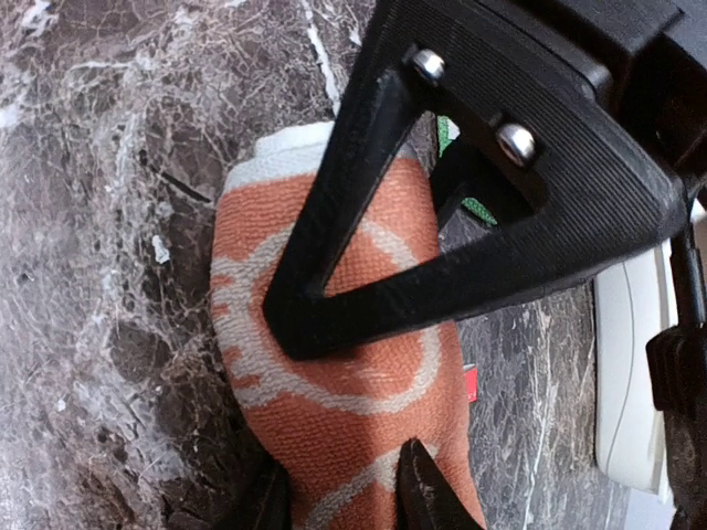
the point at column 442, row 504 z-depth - 6.3 cm
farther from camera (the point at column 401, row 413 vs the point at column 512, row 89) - The point at column 401, row 413
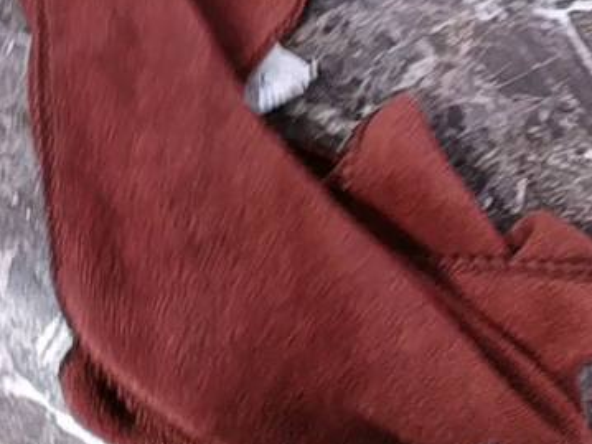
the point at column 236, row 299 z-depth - 14.9 cm
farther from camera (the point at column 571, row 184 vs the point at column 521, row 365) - The point at column 571, row 184
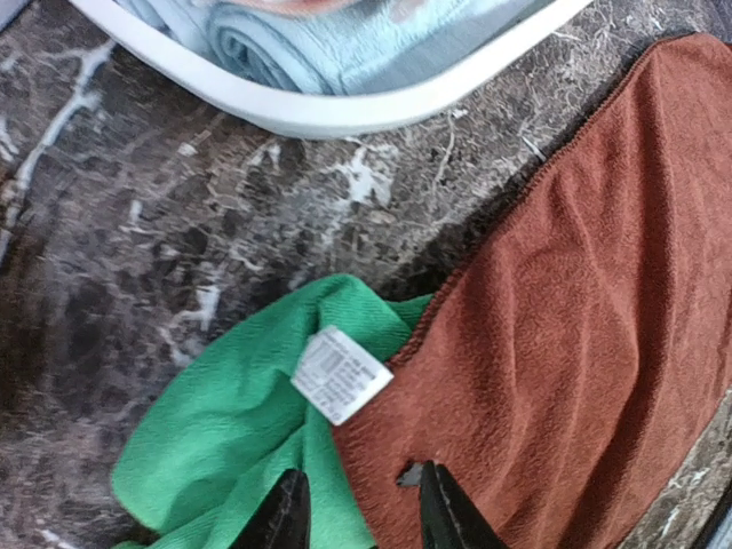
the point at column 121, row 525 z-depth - 15.2 cm
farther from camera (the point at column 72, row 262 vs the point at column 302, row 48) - The point at column 72, row 262
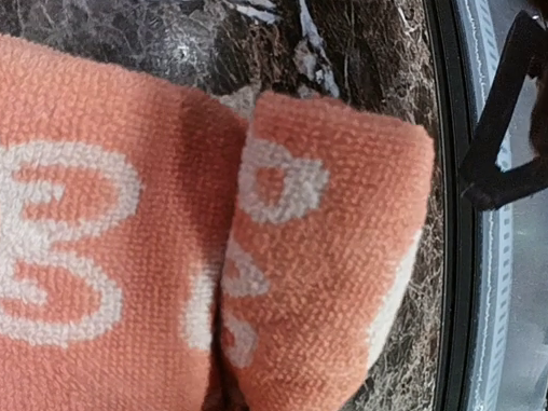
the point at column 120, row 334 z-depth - 6.1 cm
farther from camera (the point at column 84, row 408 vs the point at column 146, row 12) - The point at column 146, row 12
